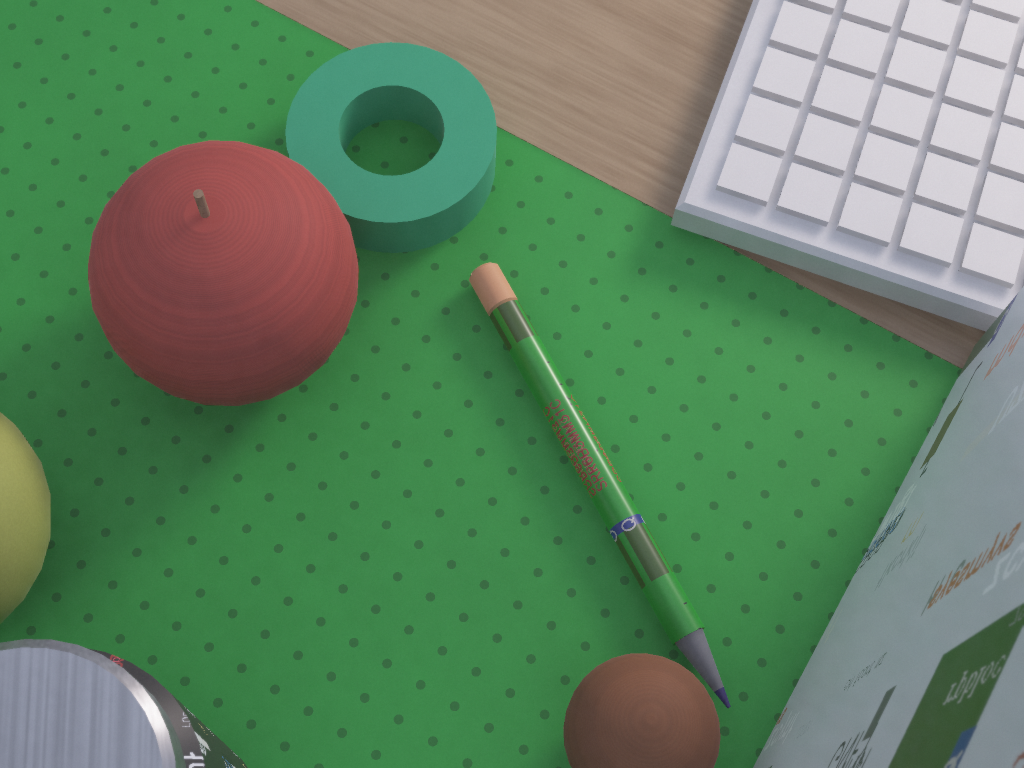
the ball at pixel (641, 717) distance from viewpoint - 0.34 m
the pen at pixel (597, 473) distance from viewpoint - 0.40 m
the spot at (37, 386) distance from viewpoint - 0.41 m
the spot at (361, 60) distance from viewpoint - 0.43 m
